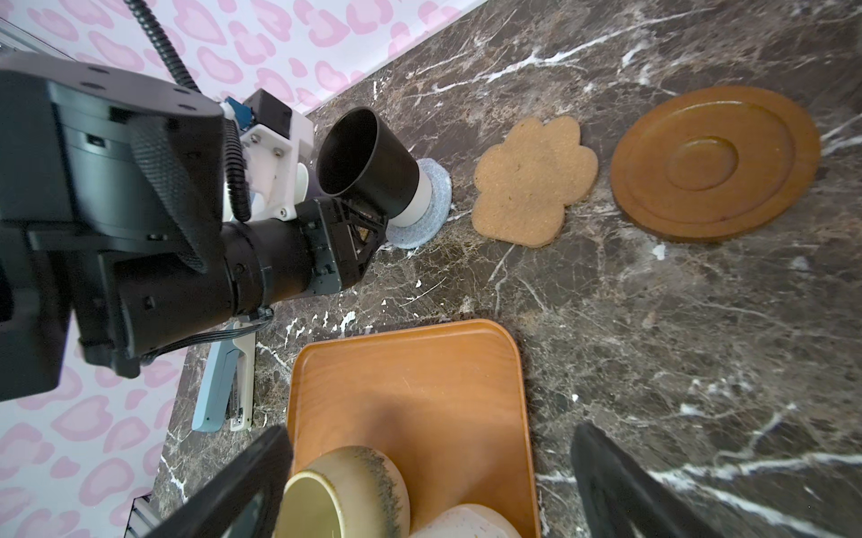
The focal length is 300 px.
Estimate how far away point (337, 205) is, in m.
0.22
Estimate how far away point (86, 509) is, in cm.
55.2
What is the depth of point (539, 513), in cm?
22.2
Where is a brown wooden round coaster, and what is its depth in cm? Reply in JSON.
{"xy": [714, 163], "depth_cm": 21.1}
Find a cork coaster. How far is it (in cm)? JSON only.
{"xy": [537, 172], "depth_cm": 28.5}
